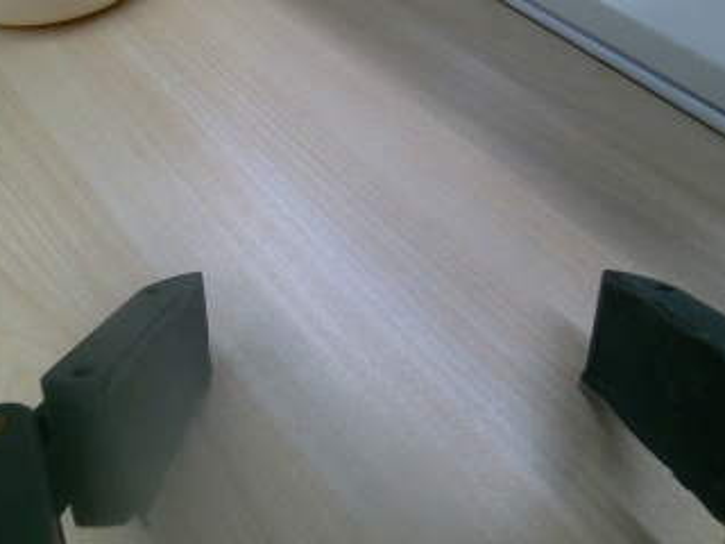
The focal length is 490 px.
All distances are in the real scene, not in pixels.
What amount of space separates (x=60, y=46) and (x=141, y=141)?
5.4 centimetres

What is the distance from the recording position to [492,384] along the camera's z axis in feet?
0.333

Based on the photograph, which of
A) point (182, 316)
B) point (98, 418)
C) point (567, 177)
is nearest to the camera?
point (98, 418)

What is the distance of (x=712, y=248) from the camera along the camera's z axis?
0.385 feet

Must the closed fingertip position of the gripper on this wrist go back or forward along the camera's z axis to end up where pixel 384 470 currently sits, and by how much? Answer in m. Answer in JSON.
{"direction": "back", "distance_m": 0.019}

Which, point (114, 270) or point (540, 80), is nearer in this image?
point (114, 270)

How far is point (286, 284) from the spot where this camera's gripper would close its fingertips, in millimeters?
25

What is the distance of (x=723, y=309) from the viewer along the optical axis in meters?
0.110

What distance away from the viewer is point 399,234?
119 millimetres

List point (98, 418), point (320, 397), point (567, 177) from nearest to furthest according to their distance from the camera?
point (98, 418) < point (320, 397) < point (567, 177)

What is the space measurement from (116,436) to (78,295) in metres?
0.062

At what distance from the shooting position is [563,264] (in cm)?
11.5

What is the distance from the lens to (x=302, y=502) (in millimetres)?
91

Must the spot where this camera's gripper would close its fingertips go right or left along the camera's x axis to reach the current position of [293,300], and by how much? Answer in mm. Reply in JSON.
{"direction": "left", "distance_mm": 23}

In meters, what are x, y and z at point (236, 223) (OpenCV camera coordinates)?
(-0.031, -0.012, 0.120)

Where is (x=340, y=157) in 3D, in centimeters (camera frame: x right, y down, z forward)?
(-0.6, -3.0, 13.1)

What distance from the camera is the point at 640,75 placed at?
0.141 meters

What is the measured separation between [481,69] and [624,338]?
9.8cm

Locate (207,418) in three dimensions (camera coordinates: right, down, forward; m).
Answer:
(-0.031, 0.029, 0.098)

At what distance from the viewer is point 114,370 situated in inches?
2.38

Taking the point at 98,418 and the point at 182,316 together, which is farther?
the point at 182,316

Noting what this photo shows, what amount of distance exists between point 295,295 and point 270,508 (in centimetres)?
4.4

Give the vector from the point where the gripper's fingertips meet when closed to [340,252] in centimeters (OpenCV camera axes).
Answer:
(-1.2, -1.1, 0.4)

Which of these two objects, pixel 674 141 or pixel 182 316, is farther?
pixel 674 141

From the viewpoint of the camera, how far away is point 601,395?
0.099 metres

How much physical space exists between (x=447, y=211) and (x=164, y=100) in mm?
88

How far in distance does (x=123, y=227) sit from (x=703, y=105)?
6.07 inches
